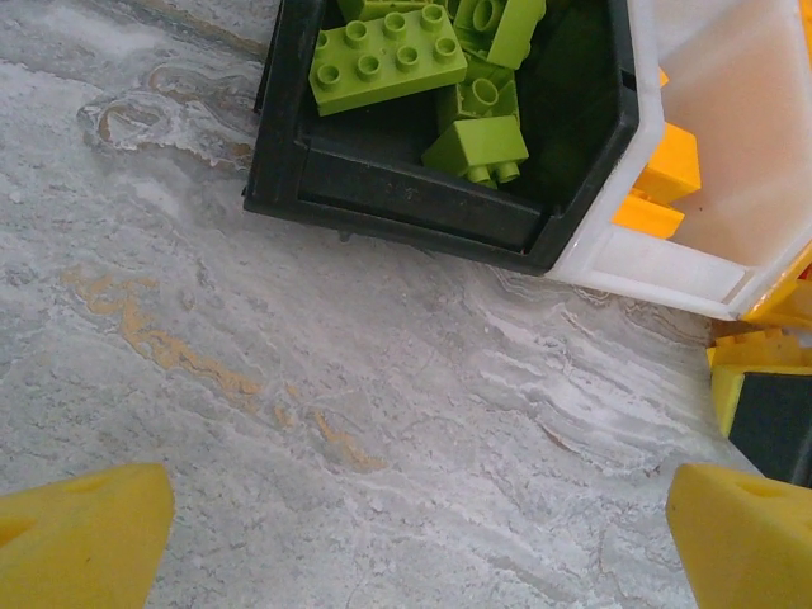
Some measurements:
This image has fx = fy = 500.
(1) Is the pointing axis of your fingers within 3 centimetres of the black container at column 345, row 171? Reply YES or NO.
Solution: NO
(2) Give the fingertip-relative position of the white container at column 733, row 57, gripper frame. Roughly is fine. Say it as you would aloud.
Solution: Right seventeen centimetres, up eight centimetres and forward twenty-three centimetres
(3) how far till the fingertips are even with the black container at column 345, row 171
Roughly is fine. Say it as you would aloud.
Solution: Nine centimetres
